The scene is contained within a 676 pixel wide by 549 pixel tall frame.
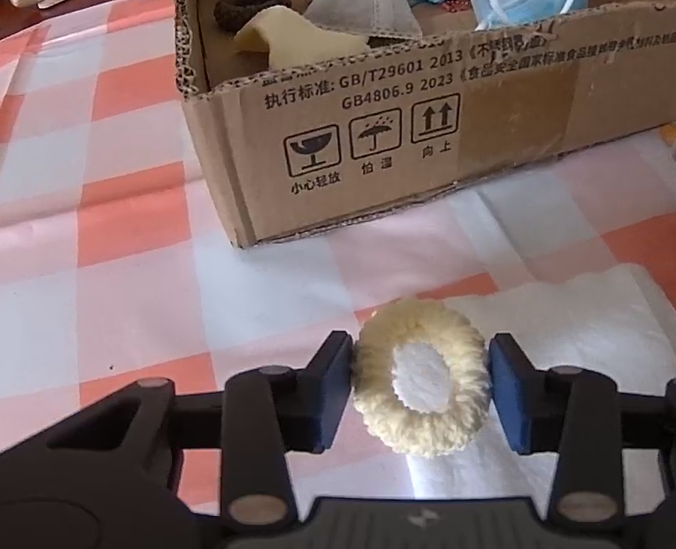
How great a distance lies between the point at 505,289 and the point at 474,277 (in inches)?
0.51

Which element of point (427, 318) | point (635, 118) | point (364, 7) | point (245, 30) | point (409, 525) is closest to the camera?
point (409, 525)

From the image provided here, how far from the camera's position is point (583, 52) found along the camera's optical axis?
198 mm

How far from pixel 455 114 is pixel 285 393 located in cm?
14.1

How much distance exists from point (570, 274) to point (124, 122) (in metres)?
0.245

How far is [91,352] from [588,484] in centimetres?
19.1

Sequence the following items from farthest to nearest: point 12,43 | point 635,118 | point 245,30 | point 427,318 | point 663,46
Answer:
point 12,43, point 245,30, point 635,118, point 663,46, point 427,318

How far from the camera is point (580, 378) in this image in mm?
95

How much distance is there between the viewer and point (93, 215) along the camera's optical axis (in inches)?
9.79

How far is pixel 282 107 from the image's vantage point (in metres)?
0.178

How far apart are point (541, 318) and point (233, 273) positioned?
0.394 ft

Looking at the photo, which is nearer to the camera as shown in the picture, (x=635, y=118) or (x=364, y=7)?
(x=635, y=118)

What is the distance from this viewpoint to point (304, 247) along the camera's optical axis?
22.9 cm

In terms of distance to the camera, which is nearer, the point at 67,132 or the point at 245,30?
the point at 245,30

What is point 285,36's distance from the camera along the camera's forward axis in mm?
237

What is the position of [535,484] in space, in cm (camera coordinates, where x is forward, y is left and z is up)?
(15.5, -5.8, -6.6)

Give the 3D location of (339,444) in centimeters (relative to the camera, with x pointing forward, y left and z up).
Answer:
(17.8, 0.0, -5.5)

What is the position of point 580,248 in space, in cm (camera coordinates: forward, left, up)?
(21.7, -10.0, 1.0)

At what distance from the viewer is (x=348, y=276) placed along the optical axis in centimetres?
21.9

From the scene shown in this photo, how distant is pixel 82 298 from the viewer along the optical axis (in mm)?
220

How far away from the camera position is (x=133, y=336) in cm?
20.9

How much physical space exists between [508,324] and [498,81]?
0.092 metres

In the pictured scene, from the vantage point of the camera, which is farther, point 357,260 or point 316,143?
point 357,260
